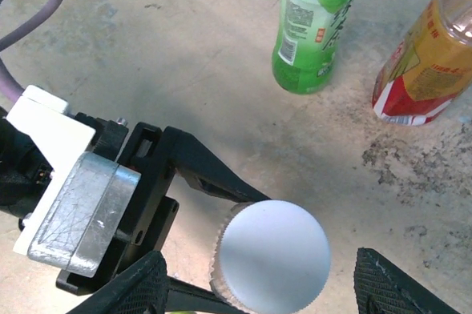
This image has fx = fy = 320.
Q1. Drawing a vertical divider line midway between the green bottle at (308, 33) and the amber bottle at (437, 57), which side of it is the amber bottle at (437, 57) on, left or right?
A1. right

Q2. Would pushing the amber bottle at (437, 57) toward the green bottle at (308, 33) send it rightward in this image?
A2. no

